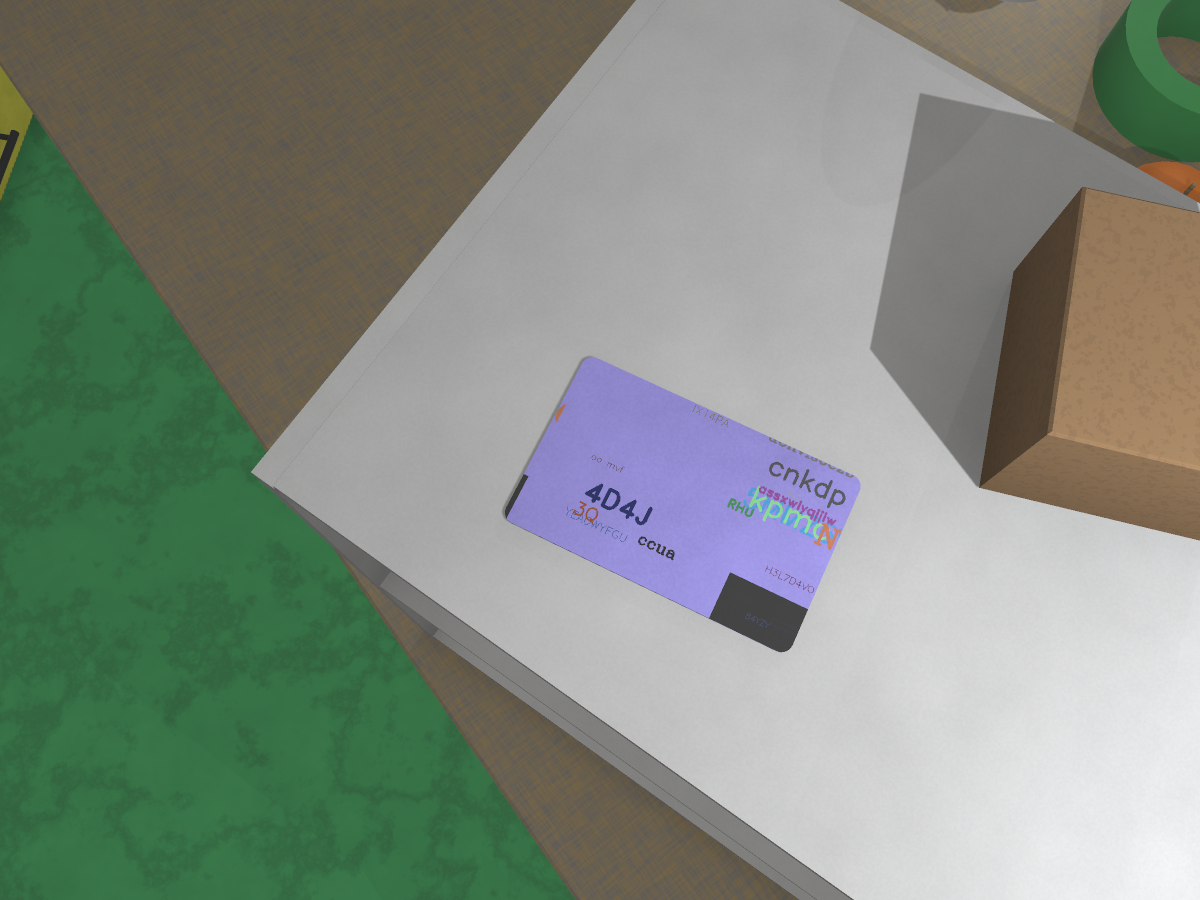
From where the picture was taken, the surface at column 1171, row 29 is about 73.6 cm away.
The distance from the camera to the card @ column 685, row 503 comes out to 30.9 cm.
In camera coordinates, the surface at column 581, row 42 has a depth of 74.0 cm.
